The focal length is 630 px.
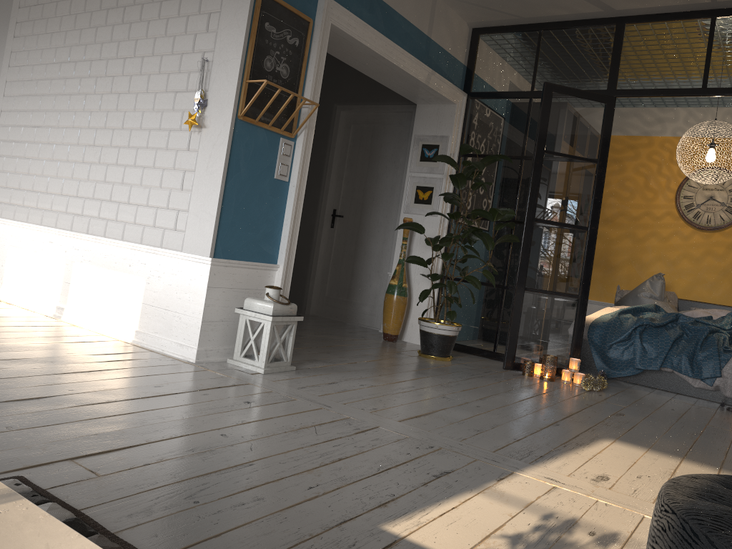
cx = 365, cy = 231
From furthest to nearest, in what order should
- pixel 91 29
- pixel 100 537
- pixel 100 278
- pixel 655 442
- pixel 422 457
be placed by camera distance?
1. pixel 91 29
2. pixel 100 278
3. pixel 655 442
4. pixel 422 457
5. pixel 100 537

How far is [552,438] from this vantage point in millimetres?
3069

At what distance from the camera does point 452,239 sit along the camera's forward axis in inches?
204

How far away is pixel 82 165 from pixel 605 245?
590cm

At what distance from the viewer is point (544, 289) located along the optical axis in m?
5.05

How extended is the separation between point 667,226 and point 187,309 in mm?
5826

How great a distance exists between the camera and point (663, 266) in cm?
728

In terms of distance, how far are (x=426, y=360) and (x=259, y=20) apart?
276 centimetres

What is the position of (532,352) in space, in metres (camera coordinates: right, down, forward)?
(1.32, 0.96, 5.03)

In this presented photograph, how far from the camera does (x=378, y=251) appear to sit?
654cm

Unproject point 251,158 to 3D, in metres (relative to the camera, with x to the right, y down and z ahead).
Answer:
(-0.68, -0.43, 3.76)

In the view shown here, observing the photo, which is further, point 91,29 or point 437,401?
point 91,29

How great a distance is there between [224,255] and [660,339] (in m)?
3.67

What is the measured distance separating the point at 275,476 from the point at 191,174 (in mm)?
2152

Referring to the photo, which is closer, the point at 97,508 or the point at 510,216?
the point at 97,508

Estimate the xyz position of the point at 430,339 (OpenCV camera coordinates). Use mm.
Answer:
(511, 858, 4995)

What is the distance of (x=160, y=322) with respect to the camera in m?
3.76

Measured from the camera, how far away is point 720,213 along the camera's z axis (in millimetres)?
6985

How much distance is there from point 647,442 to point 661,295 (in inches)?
139

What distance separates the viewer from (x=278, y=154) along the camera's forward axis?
3.94 m

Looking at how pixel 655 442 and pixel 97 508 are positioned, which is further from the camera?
pixel 655 442

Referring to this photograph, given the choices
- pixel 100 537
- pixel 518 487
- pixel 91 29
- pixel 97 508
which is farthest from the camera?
pixel 91 29

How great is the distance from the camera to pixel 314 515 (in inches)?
70.3
